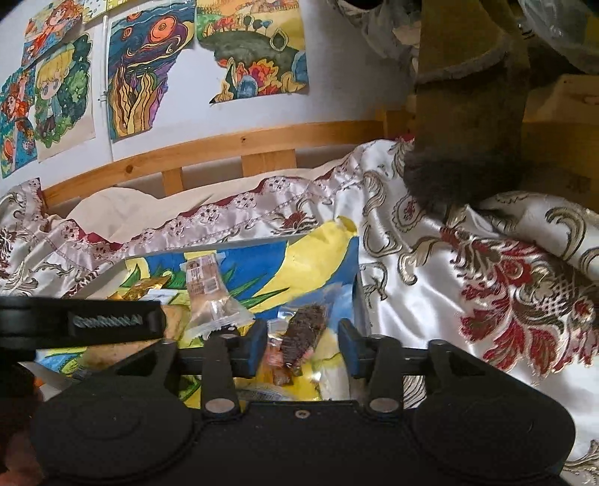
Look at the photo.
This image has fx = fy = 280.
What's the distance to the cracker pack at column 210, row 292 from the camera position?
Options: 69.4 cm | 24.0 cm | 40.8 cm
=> 24.0 cm
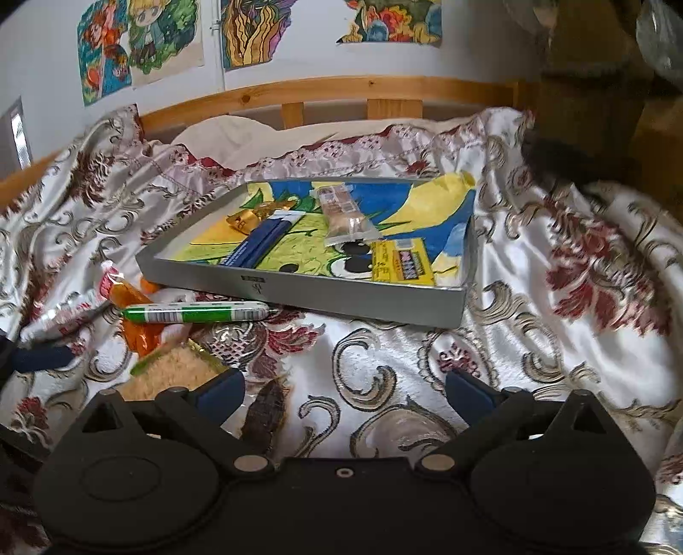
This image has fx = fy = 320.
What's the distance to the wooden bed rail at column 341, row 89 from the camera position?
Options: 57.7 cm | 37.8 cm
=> 57.7 cm
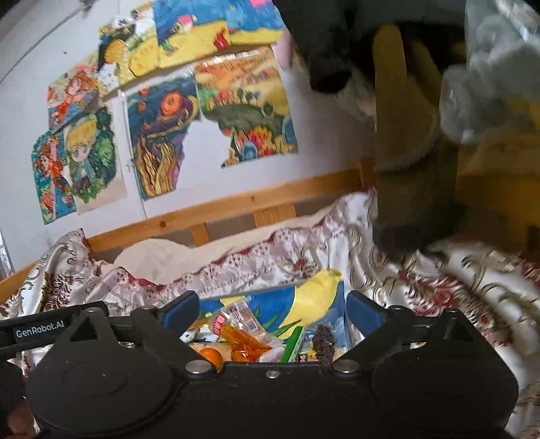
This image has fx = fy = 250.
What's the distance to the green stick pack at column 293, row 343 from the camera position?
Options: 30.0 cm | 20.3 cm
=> 30.0 cm
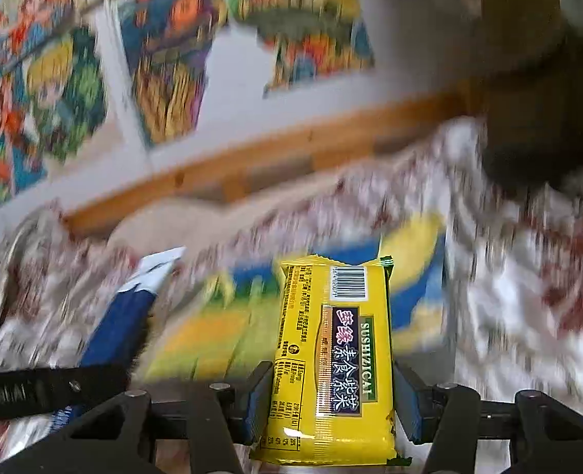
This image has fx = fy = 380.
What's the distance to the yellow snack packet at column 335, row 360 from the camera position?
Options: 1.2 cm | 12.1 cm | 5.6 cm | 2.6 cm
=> 12.1 cm
